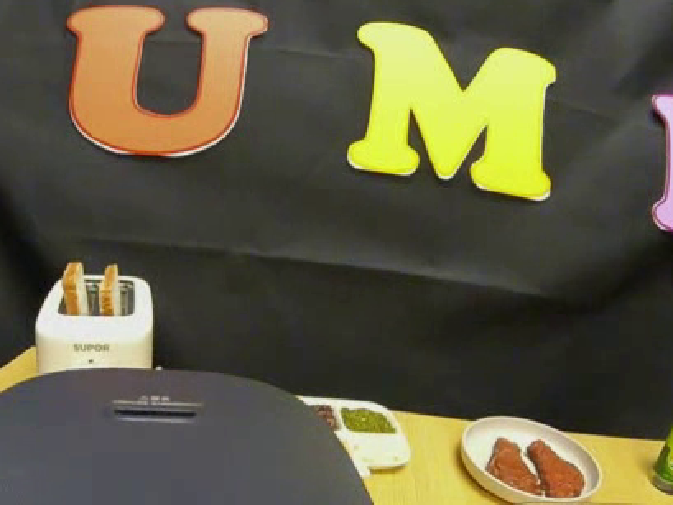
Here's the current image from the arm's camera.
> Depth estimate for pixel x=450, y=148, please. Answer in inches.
32.1 inches
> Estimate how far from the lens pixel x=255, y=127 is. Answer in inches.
30.4 inches
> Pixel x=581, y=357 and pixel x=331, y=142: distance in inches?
23.7 inches
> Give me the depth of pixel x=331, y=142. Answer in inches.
31.2 inches
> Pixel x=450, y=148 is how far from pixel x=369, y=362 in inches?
16.2 inches
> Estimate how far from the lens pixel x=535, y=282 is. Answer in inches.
33.3 inches
